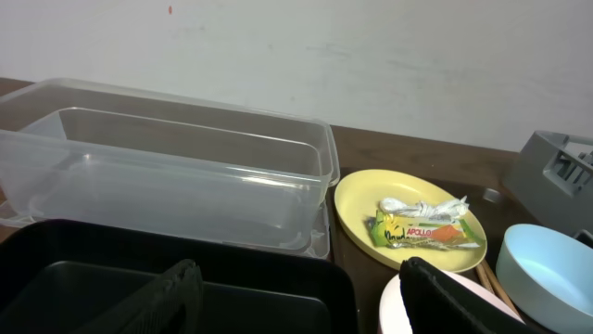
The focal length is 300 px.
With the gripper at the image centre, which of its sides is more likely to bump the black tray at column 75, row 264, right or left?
Left.
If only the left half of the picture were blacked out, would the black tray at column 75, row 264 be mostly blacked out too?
Yes.
